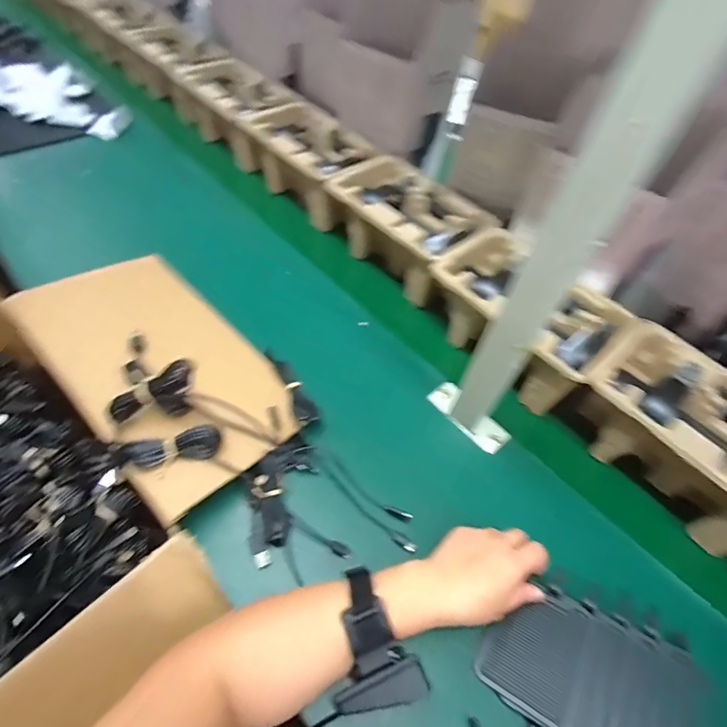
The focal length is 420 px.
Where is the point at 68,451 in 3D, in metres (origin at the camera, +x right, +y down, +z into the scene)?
(-0.365, 0.109, 0.524)

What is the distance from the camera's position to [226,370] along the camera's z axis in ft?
2.185

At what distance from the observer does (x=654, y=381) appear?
0.493 metres

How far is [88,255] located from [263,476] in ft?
1.833

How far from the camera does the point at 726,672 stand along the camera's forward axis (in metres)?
0.388

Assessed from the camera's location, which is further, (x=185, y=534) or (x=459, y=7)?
(x=459, y=7)

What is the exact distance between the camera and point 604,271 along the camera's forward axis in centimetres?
52.3

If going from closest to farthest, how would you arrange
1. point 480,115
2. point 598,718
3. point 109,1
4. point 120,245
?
point 598,718
point 480,115
point 120,245
point 109,1

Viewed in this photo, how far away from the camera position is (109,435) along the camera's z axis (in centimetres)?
41.4

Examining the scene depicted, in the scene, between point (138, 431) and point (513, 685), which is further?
point (138, 431)

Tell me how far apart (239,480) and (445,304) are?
375 millimetres

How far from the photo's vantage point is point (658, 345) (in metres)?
0.500

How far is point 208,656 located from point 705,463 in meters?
0.470

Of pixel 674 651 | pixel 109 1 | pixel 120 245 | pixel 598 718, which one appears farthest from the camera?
pixel 109 1

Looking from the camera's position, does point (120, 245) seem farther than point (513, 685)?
Yes

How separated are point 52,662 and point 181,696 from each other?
119 millimetres

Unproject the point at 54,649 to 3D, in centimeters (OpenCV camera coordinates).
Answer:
(-23.9, 22.2, 32.8)

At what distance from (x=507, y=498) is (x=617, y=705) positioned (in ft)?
0.725

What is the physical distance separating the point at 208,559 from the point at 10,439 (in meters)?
0.311

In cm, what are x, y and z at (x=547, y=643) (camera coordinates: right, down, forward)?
(16.3, 24.8, 37.5)

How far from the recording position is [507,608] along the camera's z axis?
0.367 metres

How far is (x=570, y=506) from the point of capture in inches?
19.53

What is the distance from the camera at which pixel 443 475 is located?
1.903ft
